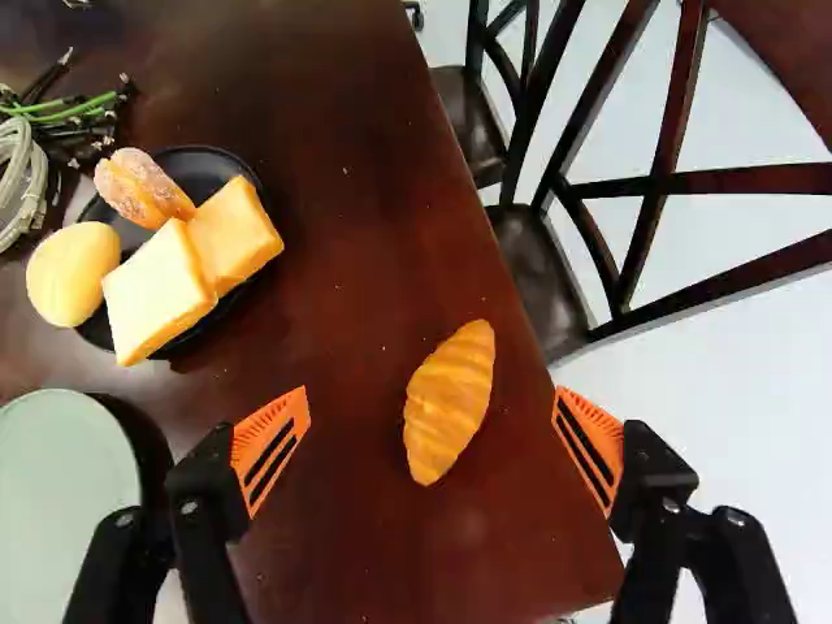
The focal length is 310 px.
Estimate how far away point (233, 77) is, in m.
0.409
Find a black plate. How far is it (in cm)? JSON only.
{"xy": [209, 161], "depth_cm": 36.3}
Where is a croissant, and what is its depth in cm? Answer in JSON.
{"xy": [451, 402], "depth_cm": 23.9}
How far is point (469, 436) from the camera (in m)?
0.246
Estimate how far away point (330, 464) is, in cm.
27.6
